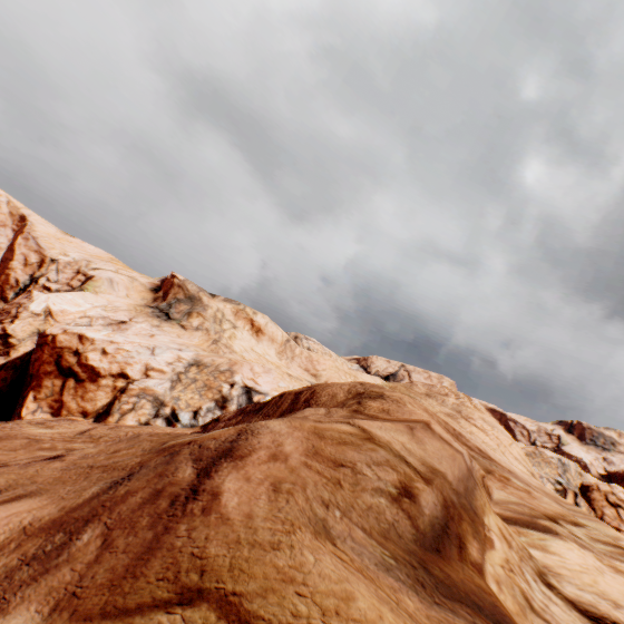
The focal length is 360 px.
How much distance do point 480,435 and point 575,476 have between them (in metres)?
48.4

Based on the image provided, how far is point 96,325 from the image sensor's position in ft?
96.3

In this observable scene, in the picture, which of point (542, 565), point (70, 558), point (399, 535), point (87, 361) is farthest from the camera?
point (87, 361)

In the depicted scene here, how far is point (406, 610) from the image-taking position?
300cm

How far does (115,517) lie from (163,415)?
772 inches

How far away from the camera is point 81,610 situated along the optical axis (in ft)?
9.78

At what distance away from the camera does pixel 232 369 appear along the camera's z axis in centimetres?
2549

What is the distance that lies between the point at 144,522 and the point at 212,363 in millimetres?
22652

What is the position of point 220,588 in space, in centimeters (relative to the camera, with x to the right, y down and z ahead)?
(-71, 213, 278)

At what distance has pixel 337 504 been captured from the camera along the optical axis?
4348 millimetres

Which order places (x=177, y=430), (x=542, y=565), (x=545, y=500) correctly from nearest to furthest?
(x=542, y=565) < (x=545, y=500) < (x=177, y=430)

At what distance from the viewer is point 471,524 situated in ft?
17.0

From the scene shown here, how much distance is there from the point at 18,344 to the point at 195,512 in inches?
1139

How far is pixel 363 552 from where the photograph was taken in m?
3.77

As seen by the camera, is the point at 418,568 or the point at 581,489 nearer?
the point at 418,568

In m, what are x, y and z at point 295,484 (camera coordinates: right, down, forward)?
(-0.19, 2.09, 4.35)

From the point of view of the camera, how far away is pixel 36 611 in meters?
3.08

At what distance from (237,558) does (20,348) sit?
29838 mm

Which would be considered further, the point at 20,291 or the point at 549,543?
the point at 20,291

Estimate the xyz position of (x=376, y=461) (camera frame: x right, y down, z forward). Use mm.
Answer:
(966, 2259, 5382)

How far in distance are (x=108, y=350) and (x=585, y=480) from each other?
57993 millimetres

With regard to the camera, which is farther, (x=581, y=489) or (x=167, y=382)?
(x=581, y=489)

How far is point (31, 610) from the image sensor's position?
10.1 ft
